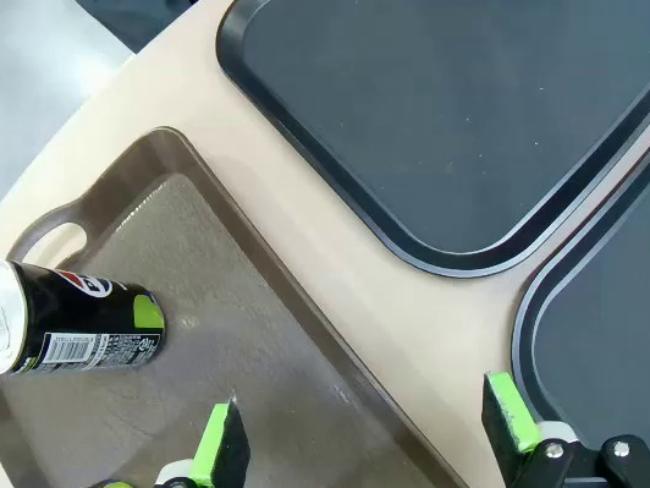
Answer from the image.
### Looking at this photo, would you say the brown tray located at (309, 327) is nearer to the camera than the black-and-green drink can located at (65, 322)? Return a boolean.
False

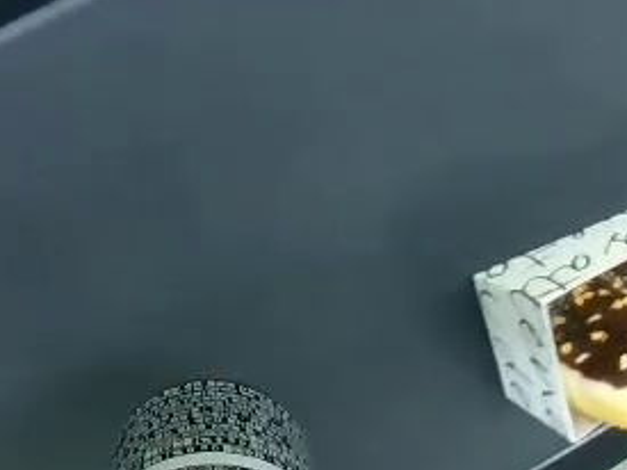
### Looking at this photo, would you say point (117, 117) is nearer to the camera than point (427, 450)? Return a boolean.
True

